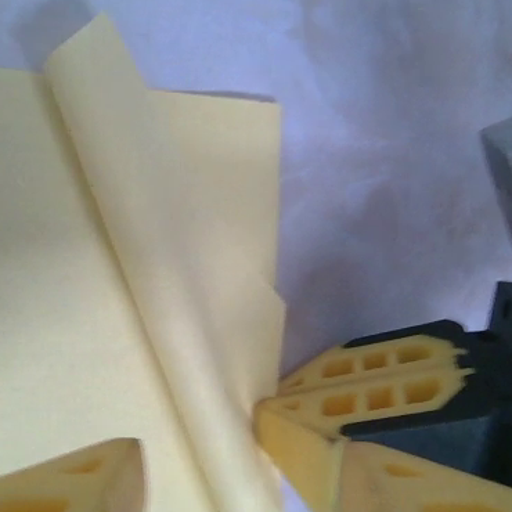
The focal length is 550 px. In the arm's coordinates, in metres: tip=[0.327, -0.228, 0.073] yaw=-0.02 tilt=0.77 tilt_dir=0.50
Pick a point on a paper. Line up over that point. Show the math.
Paper: at (47, 368)
Spot straight below the gripper: (91, 383)
Error right in the picture ≈ -0.011 m
Error up in the picture ≈ 0.006 m
Picture right, in the arm's axes = (cos(yaw), sin(yaw)) = (cos(-0.02), sin(-0.02)) = (1.000, -0.020)
Picture up, in the arm's axes = (-sin(yaw), cos(yaw)) = (0.020, 1.000)
Move = error right · picture right + error up · picture up = -0.011 · (1.000, -0.020) + 0.006 · (0.020, 1.000) = (-0.011, 0.006) m
New position = tip + move = (0.327, -0.228) + (-0.011, 0.006) = (0.316, -0.222) m
Distance to move = √((-0.011)² + 0.006²) = 0.013 m
Already lined up (within 0.02 m)? 0.013 < 0.02, so yes
